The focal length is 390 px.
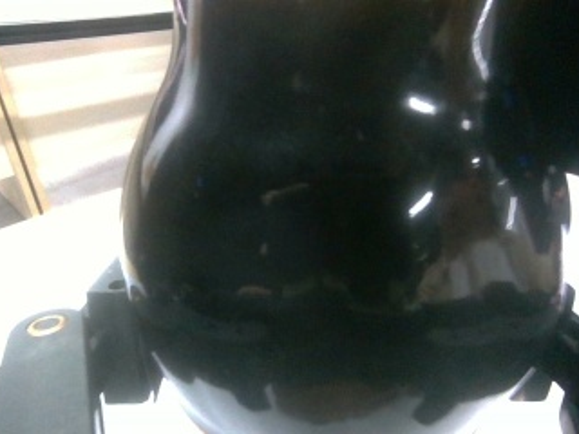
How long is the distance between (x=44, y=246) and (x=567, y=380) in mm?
381

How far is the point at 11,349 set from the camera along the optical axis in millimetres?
62

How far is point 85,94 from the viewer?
1274 mm

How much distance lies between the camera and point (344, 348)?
0.200 feet

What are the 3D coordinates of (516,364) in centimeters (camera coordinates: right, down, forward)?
(3.8, 2.5, 6.8)

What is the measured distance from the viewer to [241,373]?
6.4 centimetres

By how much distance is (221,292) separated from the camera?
0.196ft

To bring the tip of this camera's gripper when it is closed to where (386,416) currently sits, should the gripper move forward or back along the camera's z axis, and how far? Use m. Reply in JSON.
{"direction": "back", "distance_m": 0.047}

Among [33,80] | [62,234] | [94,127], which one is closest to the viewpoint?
[62,234]

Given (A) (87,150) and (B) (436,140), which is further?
(A) (87,150)

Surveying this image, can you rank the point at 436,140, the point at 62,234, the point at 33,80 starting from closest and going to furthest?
the point at 436,140 < the point at 62,234 < the point at 33,80

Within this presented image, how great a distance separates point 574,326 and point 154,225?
77 millimetres

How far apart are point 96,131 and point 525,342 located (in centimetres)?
151.4

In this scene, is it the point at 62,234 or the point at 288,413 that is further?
the point at 62,234

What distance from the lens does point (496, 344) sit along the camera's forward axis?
64mm

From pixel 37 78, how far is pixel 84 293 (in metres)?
1.188

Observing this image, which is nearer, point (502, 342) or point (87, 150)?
point (502, 342)

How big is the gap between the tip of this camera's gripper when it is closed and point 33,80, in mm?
1380

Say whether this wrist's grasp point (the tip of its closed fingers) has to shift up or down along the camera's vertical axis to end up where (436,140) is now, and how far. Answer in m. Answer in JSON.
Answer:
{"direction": "up", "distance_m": 0.018}

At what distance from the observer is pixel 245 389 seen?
66mm

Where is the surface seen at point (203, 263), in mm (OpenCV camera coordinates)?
(-13, 7, 60)

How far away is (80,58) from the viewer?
1.212m

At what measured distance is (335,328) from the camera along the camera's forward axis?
2.34 inches

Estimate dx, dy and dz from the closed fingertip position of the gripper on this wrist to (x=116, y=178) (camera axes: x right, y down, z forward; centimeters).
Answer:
(-75.4, -17.6, 155.4)

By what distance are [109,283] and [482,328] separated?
69 mm

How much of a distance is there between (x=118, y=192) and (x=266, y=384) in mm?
415

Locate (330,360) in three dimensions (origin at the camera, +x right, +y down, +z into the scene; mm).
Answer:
(6, 22, 62)
